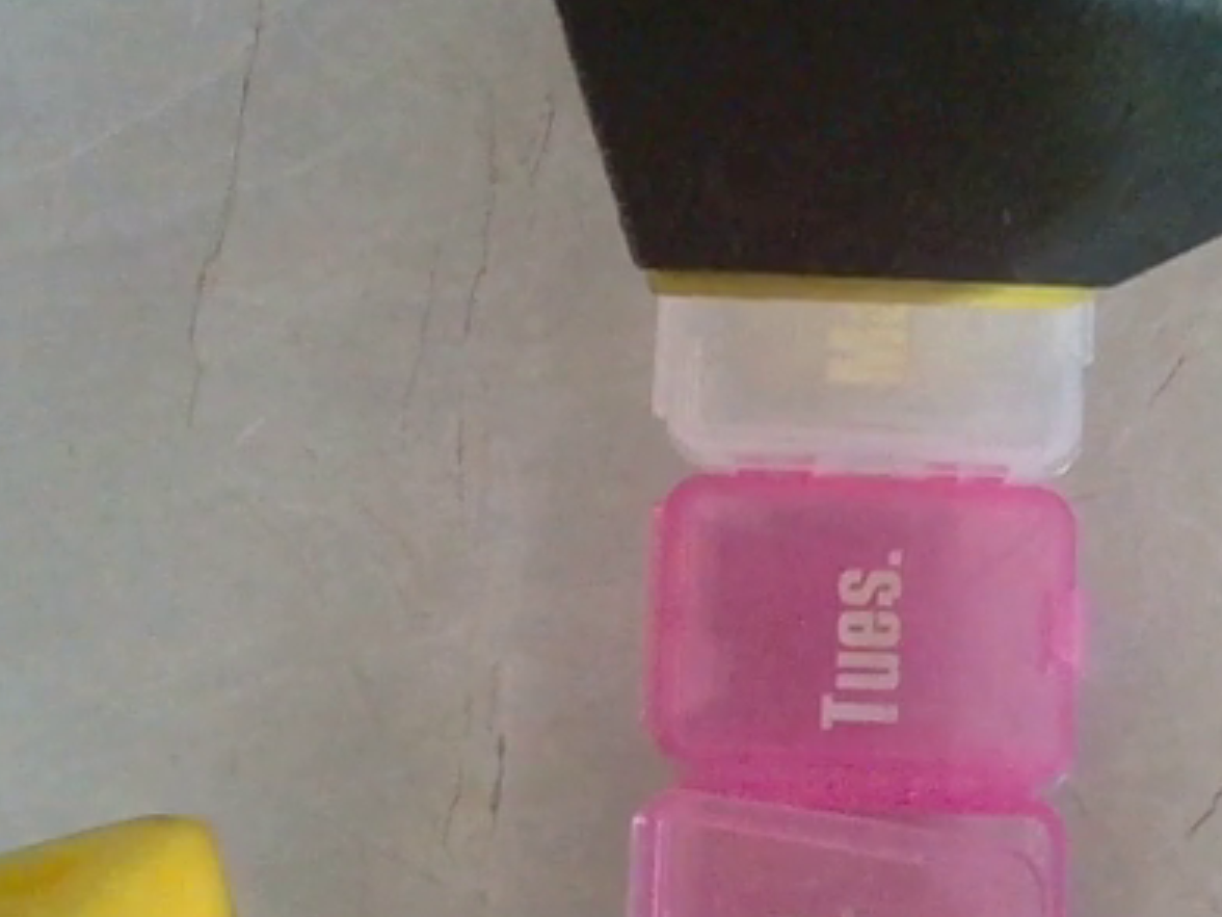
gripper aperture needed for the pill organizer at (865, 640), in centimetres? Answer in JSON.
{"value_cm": 4.0}
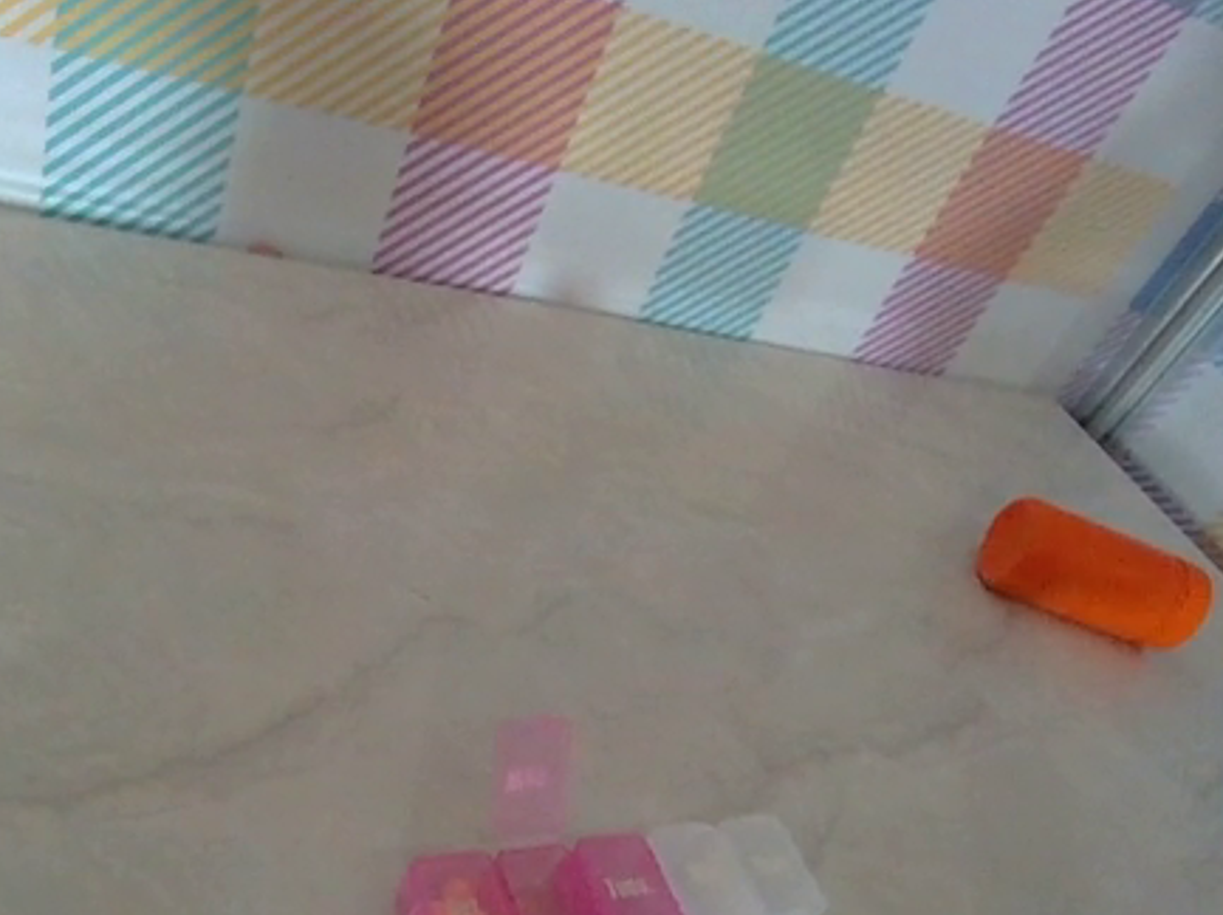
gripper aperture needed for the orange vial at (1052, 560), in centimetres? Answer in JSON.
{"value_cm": 5.0}
